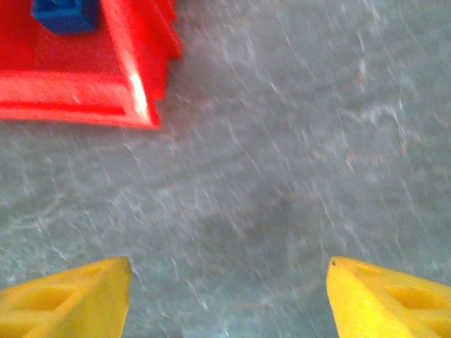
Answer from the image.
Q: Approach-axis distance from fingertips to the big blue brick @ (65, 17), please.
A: 12.7 cm
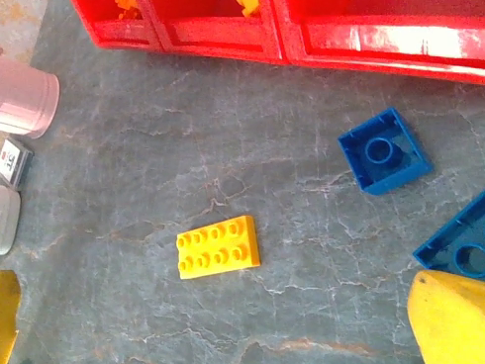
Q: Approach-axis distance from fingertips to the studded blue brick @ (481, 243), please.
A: 5.4 cm
